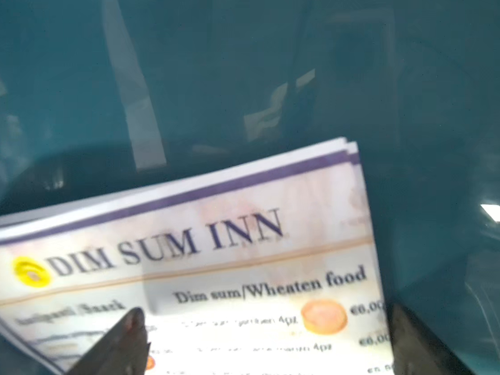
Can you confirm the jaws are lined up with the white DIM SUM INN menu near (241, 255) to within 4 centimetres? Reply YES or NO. YES
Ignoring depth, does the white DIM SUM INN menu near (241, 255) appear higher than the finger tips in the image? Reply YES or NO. YES
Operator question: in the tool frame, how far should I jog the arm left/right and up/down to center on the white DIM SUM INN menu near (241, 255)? 0.8 centimetres left, 2.1 centimetres up
